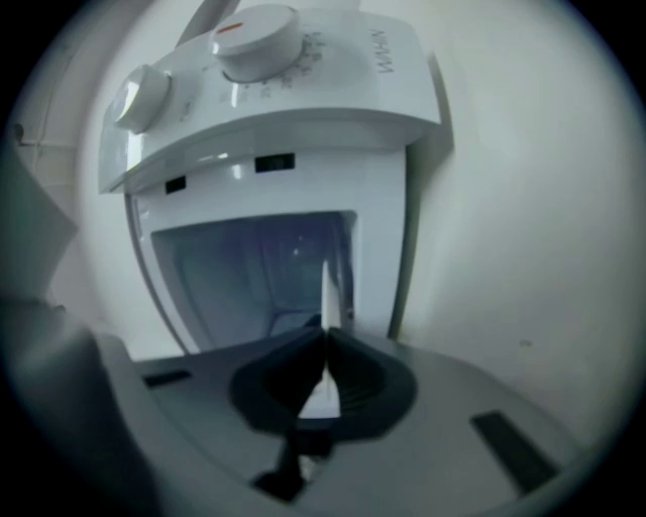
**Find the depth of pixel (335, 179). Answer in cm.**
I'd estimate 8.4 centimetres.

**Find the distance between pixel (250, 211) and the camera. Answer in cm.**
8.7 centimetres from the camera.

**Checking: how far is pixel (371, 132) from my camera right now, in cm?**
Around 6.3 centimetres.

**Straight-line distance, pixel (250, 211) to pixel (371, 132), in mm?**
It's about 82 millimetres.

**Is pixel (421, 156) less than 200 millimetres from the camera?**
yes

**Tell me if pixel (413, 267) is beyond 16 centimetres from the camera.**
no

